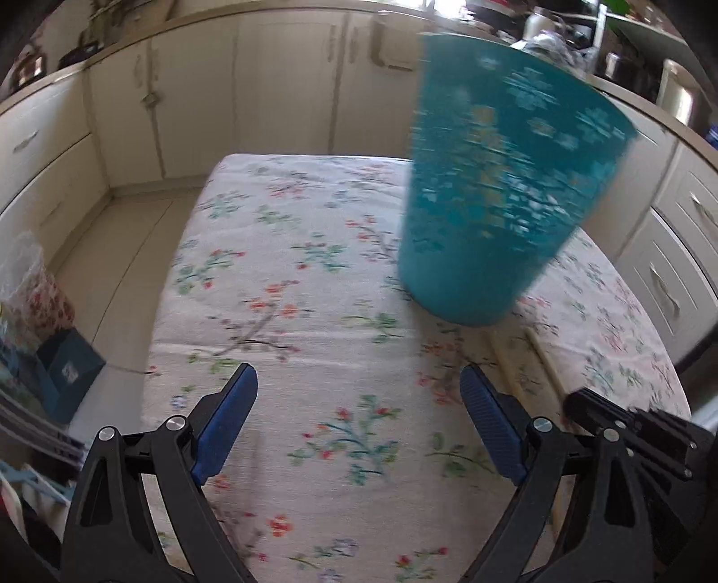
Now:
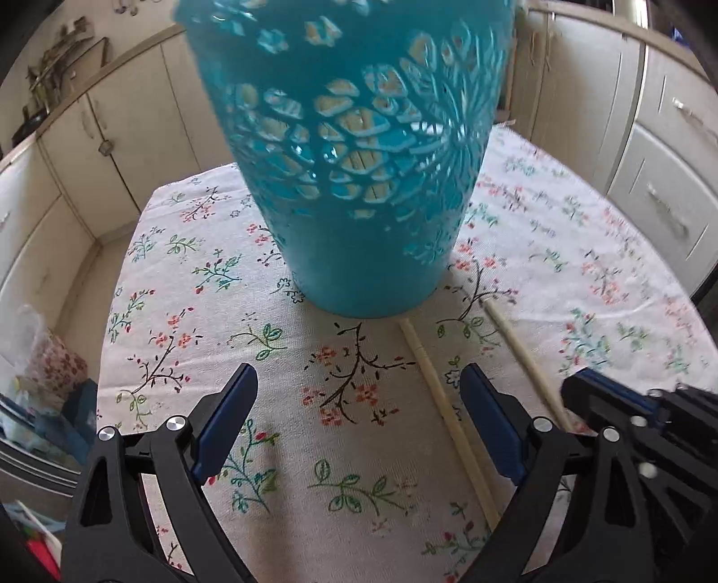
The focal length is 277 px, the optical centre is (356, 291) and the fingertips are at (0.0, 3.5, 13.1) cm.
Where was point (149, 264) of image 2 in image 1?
[233, 226]
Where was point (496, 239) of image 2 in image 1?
[544, 286]
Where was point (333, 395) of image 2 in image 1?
[442, 380]
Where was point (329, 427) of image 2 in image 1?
[441, 406]
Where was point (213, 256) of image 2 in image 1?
[315, 238]
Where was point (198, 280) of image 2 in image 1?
[299, 256]
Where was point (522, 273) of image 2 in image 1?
[560, 315]
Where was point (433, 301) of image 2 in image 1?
[506, 321]
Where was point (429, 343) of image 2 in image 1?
[507, 351]
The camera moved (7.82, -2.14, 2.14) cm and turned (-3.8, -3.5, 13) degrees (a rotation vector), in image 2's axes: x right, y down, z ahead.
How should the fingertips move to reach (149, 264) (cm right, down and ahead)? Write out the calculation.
In image 1: (233, 226)
Lens distortion: too large to triangulate
Depth by eye ≈ 18.8 cm
Right of the camera ≈ -17.9 cm
Down from the camera ≈ -2.3 cm
From the fingertips = (right, down, depth) - fingertips = (-17.9, -2.3, 18.8) - (0.0, 3.5, 13.1) = (-17.9, -5.8, 5.7) cm
Between the fingers? no
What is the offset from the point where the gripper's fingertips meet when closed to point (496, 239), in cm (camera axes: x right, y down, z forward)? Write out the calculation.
In image 1: (544, 286)
Lens distortion: too large to triangulate
Depth by eye ≈ 18.2 cm
Right of the camera ≈ 10.3 cm
Down from the camera ≈ -3.8 cm
From the fingertips = (right, down, depth) - fingertips = (10.3, -3.8, 18.2) - (0.0, 3.5, 13.1) = (10.3, -7.3, 5.1) cm
Between the fingers? no
